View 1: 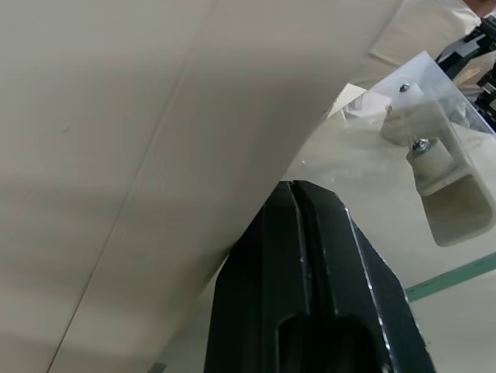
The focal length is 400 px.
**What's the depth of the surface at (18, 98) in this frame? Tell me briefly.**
It's about 2.4 inches away.

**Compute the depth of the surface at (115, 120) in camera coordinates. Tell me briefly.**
2.4 inches or so.

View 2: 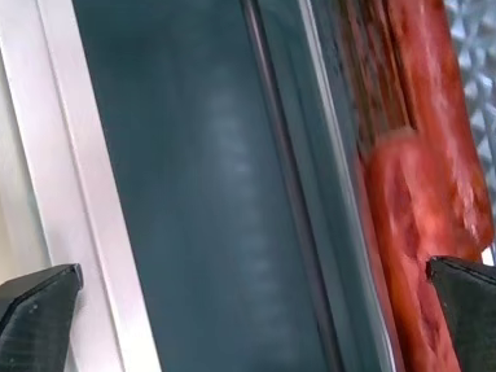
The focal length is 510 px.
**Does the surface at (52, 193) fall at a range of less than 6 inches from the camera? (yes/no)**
Yes.

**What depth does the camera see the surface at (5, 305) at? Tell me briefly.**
2.8 inches.

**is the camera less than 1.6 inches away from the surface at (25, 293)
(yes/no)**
No.

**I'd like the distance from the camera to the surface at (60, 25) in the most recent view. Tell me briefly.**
4.2 inches or so.

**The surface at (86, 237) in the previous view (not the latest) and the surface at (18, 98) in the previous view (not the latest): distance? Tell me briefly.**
Close to 1.1 inches.

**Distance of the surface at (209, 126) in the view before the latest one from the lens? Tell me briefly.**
Depth: 2.4 inches.

